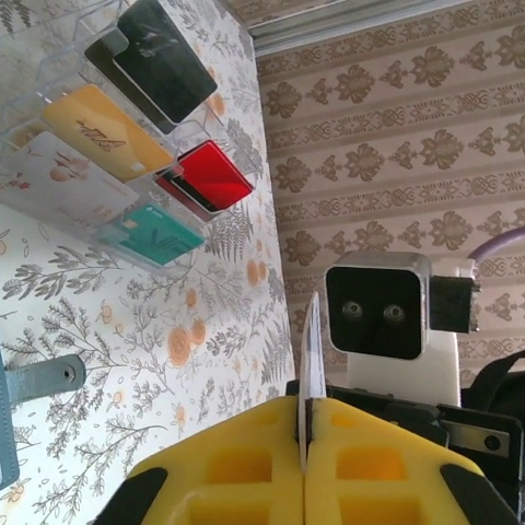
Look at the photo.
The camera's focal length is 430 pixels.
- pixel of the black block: x=165, y=55
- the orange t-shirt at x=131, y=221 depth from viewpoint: no orange t-shirt visible
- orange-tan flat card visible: yes
